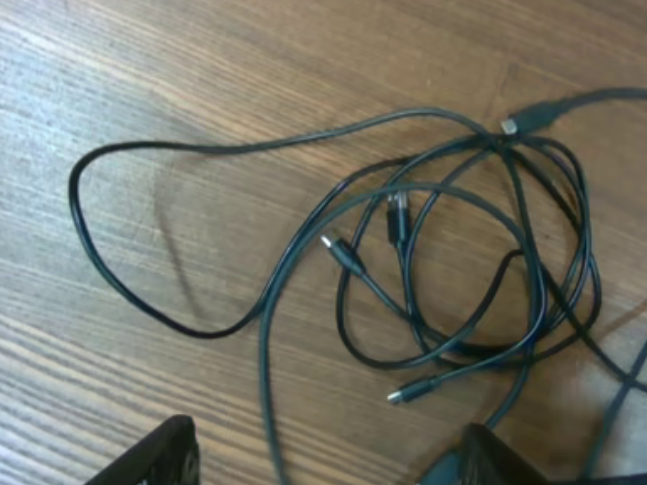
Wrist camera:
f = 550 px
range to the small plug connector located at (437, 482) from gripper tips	20.9 cm.
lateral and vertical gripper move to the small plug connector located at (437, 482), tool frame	5.3 cm right and 15.6 cm down.
